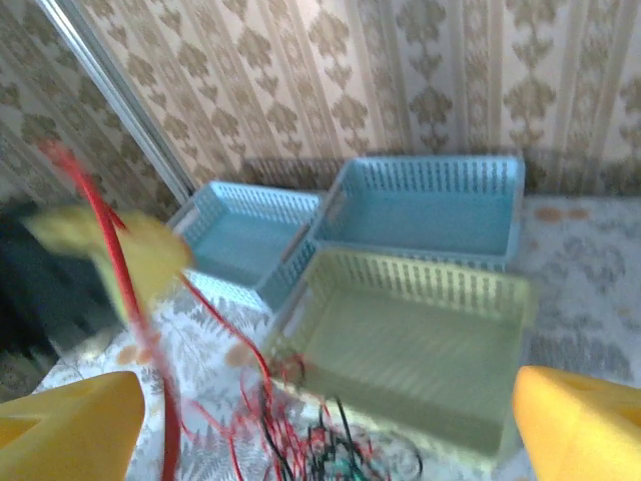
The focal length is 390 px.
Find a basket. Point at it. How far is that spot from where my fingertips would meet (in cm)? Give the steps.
Where the fingertips would meet: pixel (328, 389), depth ≈ 9.3 cm
Basket: pixel (417, 343), depth ≈ 52.2 cm
Forward = object depth - fingertip depth = 52.2 - 9.3 = 42.9 cm
Right of the fingertips ≈ 12.4 cm
Down from the fingertips ≈ 10.2 cm
Distance = √(forward² + right² + down²) = √(42.9² + 12.4² + 10.2²) = 45.8 cm
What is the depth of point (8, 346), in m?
0.167
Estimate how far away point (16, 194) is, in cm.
69.0
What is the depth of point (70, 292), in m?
0.160
